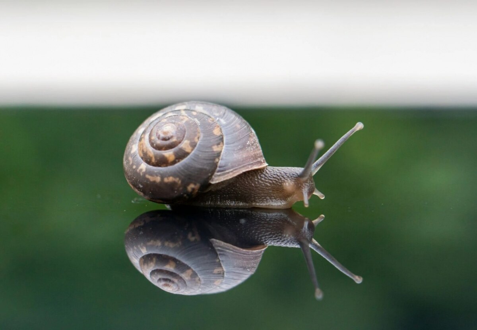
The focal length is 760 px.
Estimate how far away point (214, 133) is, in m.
0.113
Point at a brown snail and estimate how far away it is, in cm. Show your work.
Pixel: (213, 161)
Edge pixels: (127, 147), (312, 176)
Size in the image = sqrt((312 - 127)**2 + (176 - 147)**2) = 187 px
Actual size ~ 2.8 cm
Depth = focal length * actual size / size in the image = 760 * 2.8 / 187 = 11.4 cm
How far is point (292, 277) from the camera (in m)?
0.086
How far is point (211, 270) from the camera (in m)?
0.087
